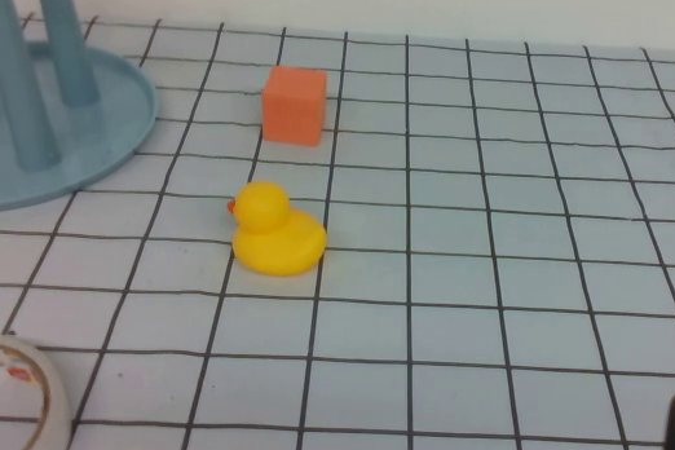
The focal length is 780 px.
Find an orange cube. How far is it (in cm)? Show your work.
Pixel: (296, 104)
Edge pixels: (291, 143), (295, 68)
Size in the image = √((295 - 291)² + (143 - 68)²) = 75 px
True size ≈ 4.8 cm
Depth = focal length × true size / size in the image = 780 × 4.8 / 75 = 49.9 cm
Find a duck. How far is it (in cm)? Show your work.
Pixel: (274, 232)
Edge pixels: (237, 227), (325, 230)
Size in the image = √((325 - 237)² + (230 - 227)²) = 88 px
True size ≈ 4.6 cm
Depth = focal length × true size / size in the image = 780 × 4.6 / 88 = 40.8 cm
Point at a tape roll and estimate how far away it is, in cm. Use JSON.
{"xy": [30, 411], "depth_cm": 33.7}
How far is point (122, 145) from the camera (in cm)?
48.3
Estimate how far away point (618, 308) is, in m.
0.418
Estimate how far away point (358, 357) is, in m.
0.376
